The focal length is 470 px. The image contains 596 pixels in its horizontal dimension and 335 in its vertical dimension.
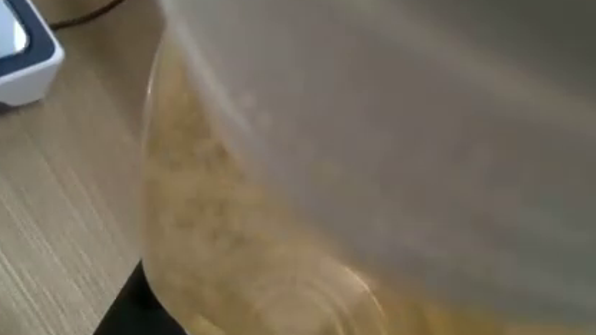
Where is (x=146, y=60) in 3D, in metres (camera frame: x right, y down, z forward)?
(-0.138, -0.098, 0.436)

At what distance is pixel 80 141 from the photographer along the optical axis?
373mm

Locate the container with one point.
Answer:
(281, 262)

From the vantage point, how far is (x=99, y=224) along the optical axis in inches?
14.22

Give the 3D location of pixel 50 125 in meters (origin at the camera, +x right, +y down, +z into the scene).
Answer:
(-0.187, -0.032, 0.360)

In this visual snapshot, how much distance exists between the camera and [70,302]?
0.330 meters

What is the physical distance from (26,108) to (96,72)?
0.223 feet

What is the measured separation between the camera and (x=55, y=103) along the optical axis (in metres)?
0.368

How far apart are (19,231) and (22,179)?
0.037m

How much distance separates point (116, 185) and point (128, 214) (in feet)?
0.082

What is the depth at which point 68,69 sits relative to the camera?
1.257 feet

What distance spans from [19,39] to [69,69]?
88 mm

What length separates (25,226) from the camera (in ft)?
1.071

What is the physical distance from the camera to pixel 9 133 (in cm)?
33.8

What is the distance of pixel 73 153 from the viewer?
0.365 metres
